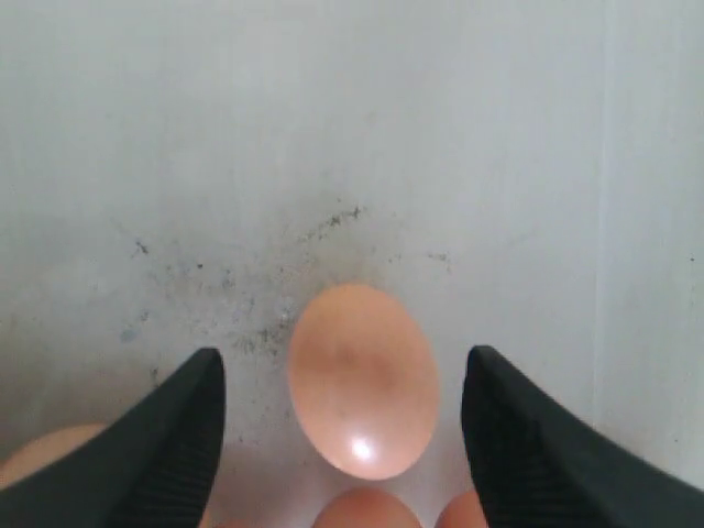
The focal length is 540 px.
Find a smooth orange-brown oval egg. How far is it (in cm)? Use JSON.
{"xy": [363, 371], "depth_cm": 14.0}
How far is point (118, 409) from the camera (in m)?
0.173
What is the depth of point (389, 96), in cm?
17.6
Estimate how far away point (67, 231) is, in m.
0.162
